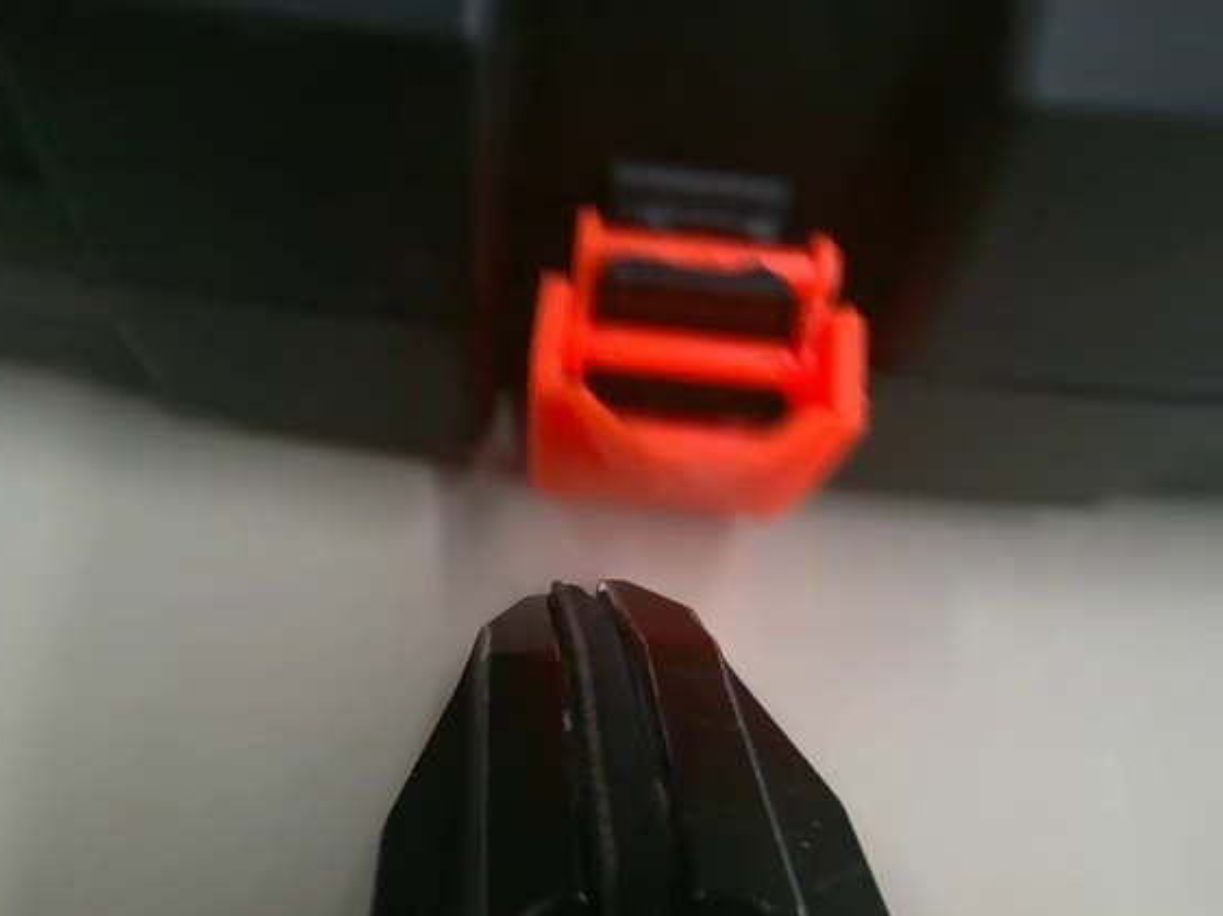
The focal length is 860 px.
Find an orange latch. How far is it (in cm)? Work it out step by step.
Pixel: (697, 360)
Edges: (535, 347), (866, 384)
Apparent span = sqrt((866 - 535)**2 + (384 - 347)**2) = 333 px
Physical span ~ 2.8 cm
Depth = focal length * physical span / apparent span = 860 * 2.8 / 333 = 7.2 cm
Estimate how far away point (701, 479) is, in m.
0.08
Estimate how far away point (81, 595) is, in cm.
9.6
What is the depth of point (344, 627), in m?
0.10
